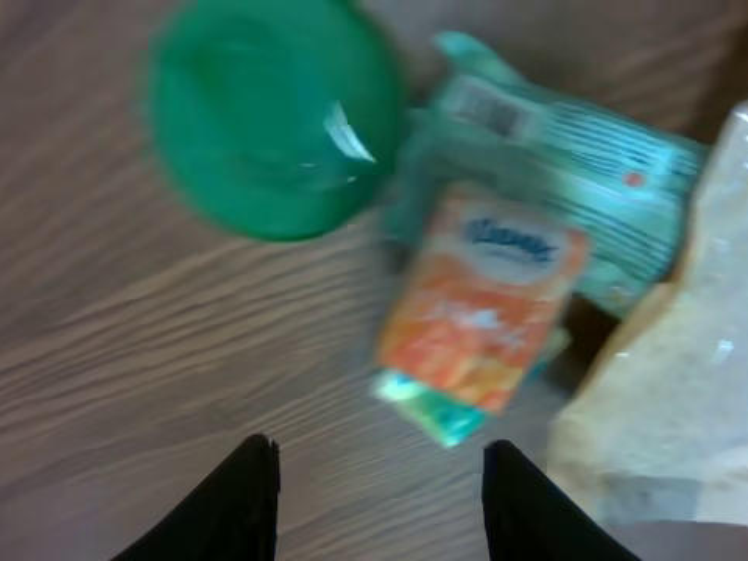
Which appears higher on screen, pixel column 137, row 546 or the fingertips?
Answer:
The fingertips are higher in the picture.
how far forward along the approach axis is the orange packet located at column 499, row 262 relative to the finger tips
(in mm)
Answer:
Close to 83 mm.
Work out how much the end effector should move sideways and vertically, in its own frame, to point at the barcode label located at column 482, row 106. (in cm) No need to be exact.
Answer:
The gripper should go 3 cm right and 5 cm up.
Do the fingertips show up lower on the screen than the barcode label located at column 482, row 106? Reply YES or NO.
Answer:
YES.
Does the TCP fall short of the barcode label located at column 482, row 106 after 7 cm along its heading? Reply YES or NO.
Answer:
YES.
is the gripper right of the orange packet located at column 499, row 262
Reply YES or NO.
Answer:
NO.
